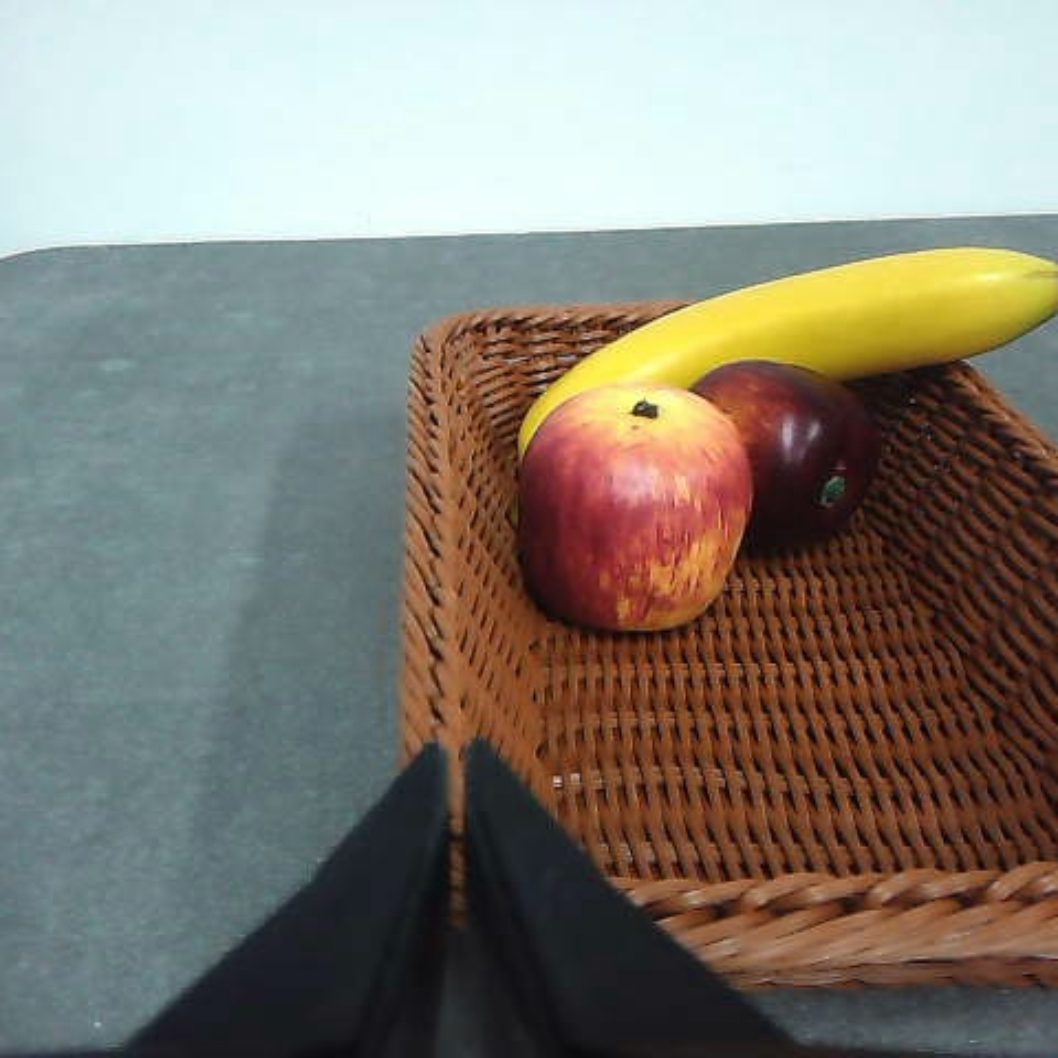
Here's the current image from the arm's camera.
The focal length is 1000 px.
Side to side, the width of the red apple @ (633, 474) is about 67 mm.
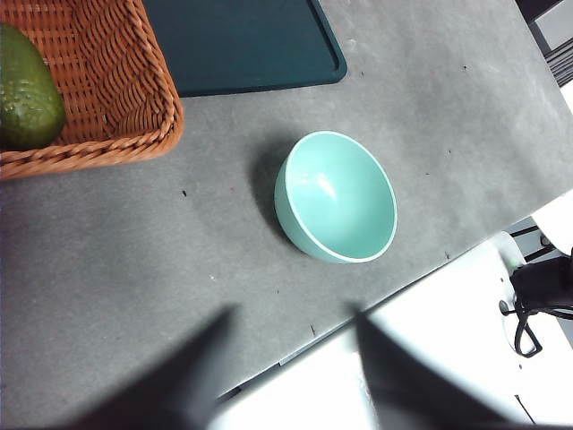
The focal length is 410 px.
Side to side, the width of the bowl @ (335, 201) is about 120 mm.
